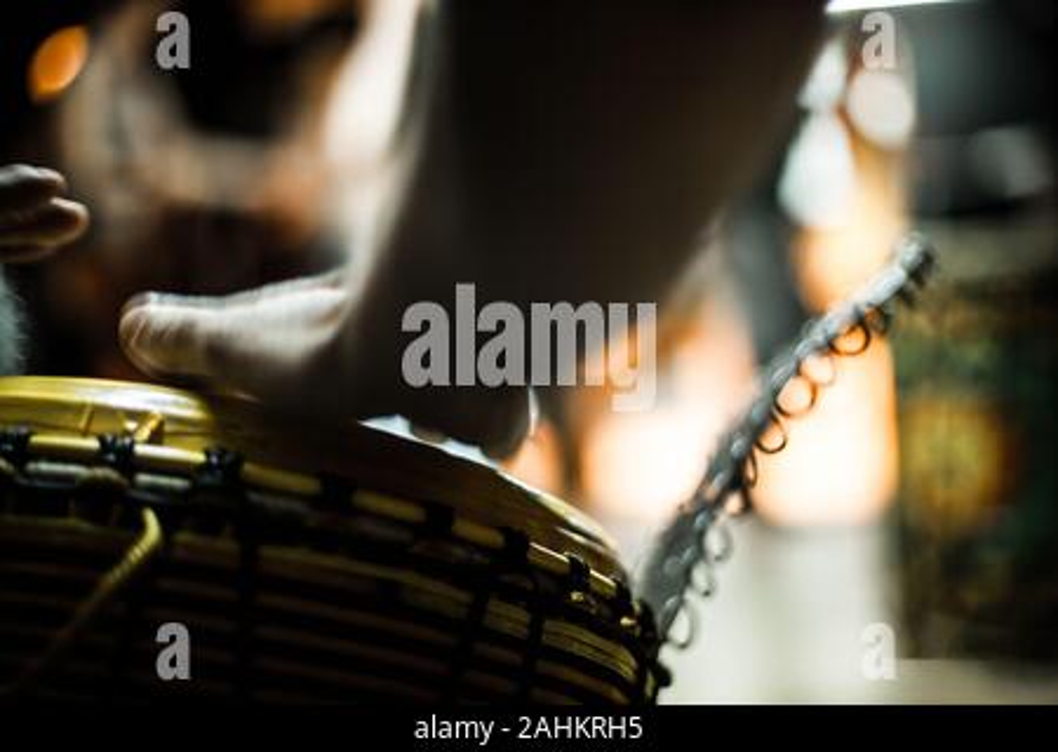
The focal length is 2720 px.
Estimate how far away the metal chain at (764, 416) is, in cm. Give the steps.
Edges: (920, 234), (655, 640)
Actual span ~ 19.3 cm
Apparent span = sqrt((920 - 655)**2 + (640 - 234)**2) = 485 px
Distance = focal length * actual span / apparent span = 2720 * 19.3 / 485 = 108.2 cm
